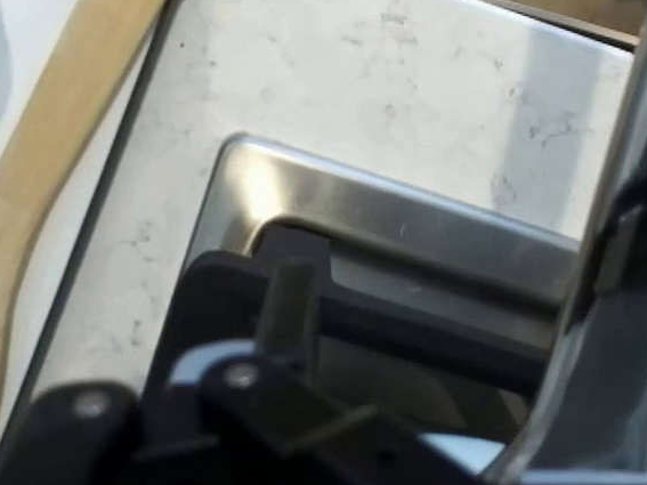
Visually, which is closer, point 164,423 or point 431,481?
point 431,481

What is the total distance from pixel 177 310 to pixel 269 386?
0.154 m

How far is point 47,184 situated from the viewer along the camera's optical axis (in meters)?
0.292

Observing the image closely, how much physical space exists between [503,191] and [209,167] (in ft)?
0.352

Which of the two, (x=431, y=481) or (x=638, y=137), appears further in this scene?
(x=638, y=137)

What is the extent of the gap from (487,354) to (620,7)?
3.425 ft

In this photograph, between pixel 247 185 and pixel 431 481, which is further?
pixel 247 185

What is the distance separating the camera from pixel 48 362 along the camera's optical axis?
1.055 ft

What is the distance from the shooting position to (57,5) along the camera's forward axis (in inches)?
11.15

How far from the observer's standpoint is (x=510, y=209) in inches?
11.93

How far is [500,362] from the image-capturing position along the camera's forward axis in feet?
0.867

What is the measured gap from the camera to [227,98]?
299 mm

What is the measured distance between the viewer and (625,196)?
0.492ft

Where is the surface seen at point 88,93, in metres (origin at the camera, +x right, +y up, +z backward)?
(-0.078, 0.050, -0.284)

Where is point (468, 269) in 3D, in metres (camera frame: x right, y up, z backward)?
(0.053, -0.010, -0.302)

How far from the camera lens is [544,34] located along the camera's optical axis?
28.9cm

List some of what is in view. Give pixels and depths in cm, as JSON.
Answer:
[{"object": "wooden spatula", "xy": [17, 200], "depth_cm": 29.3}]

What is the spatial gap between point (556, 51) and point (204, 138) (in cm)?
12.9
